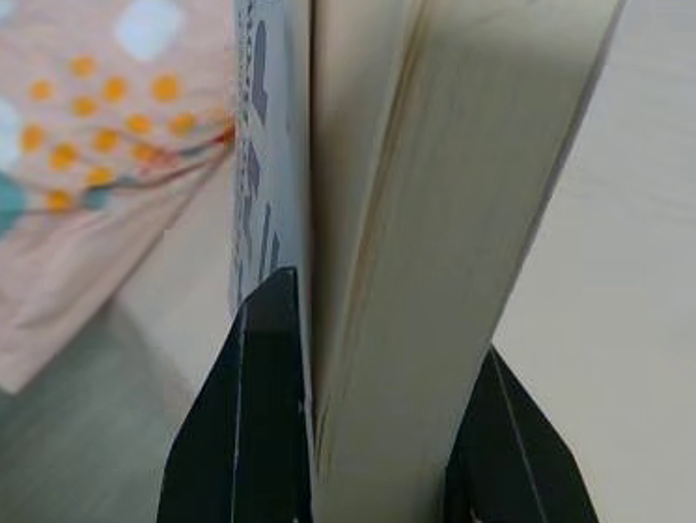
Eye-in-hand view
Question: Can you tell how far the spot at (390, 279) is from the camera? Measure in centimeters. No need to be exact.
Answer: around 6 cm

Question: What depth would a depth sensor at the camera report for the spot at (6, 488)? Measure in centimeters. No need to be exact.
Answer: around 87 cm

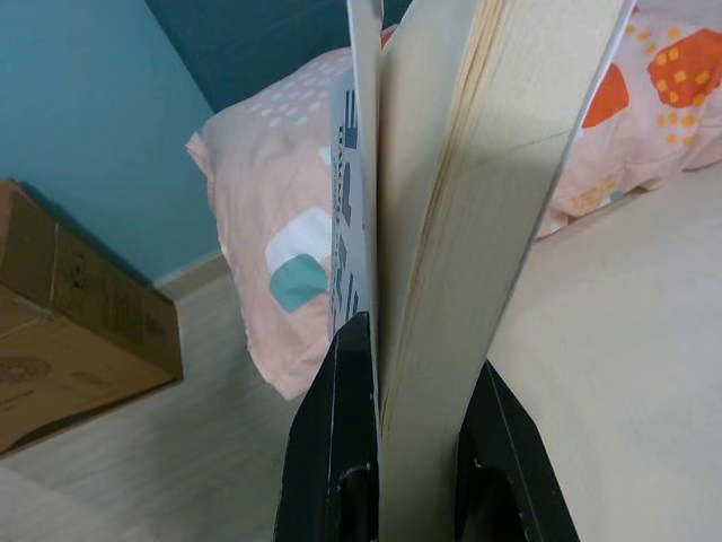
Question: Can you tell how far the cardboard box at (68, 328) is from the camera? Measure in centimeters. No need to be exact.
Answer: around 70 cm

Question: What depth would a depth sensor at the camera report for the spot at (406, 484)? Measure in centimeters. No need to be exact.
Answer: around 7 cm

